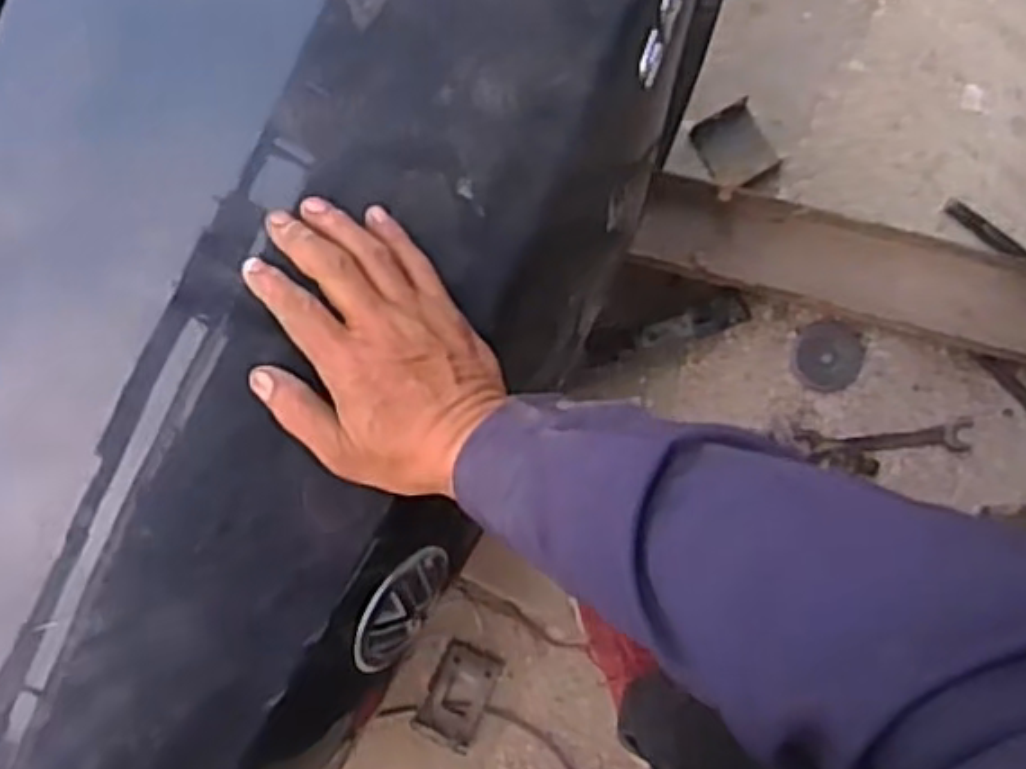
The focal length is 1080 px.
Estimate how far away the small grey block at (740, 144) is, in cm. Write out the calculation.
Opposite edges: (712, 113), (754, 185)
Physical size: about 11.3 cm
Size in pixels = sqrt((754 - 712)^2 + (185 - 113)^2) = 83 px
Depth = focal length * physical size / size in pixels = 1080 * 11.3 / 83 = 147.0 cm
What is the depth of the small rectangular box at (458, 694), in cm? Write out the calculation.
Opposite edges: (481, 647), (437, 739)
Physical size: about 14.2 cm
Size in pixels = sqrt((481 - 437)^2 + (739 - 647)^2) = 102 px
Depth = focal length * physical size / size in pixels = 1080 * 14.2 / 102 = 150.4 cm
